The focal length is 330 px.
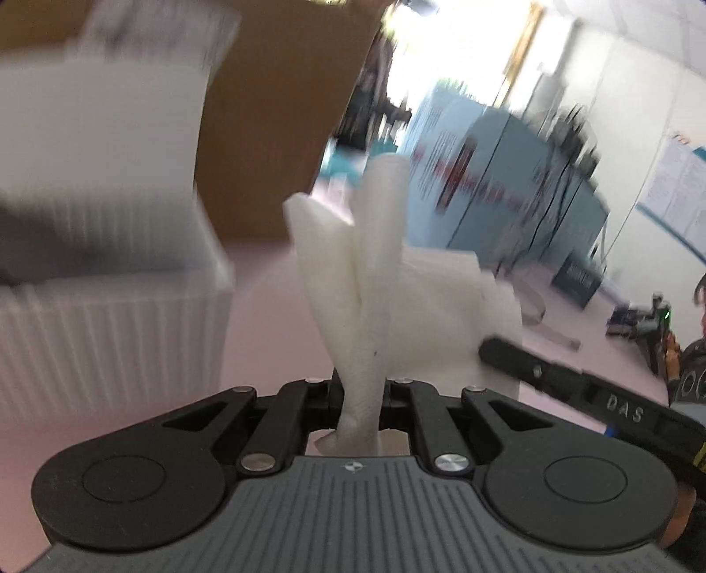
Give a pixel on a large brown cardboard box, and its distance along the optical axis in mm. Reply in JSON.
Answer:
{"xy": [274, 119], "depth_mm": 280}

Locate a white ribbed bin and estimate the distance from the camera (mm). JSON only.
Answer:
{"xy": [110, 326], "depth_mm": 125}

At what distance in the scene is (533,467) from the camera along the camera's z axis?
5.4cm

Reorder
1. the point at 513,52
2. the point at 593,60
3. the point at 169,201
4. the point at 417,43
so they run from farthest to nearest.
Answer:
the point at 417,43, the point at 513,52, the point at 593,60, the point at 169,201

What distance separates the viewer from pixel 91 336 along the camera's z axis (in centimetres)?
12.0

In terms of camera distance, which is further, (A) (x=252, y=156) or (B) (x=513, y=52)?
(B) (x=513, y=52)

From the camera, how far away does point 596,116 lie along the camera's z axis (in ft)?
6.019

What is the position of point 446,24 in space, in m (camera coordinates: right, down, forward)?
(1.097, -3.120, 2.856)

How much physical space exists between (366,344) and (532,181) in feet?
1.923

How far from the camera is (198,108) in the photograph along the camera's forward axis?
0.198 metres

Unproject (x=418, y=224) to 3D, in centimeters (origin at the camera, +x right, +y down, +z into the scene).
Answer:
(10.5, -10.4, 52.0)

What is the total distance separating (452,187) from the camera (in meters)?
0.463

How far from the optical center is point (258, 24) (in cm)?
21.1

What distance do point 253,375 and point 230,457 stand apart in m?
0.167

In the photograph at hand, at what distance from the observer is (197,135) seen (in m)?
0.205

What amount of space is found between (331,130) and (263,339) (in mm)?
223

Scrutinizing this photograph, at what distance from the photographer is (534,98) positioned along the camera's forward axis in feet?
6.001

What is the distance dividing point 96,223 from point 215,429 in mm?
201

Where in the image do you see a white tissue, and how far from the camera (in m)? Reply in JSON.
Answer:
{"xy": [375, 282], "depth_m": 0.099}

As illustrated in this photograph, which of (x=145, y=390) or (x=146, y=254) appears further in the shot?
(x=146, y=254)
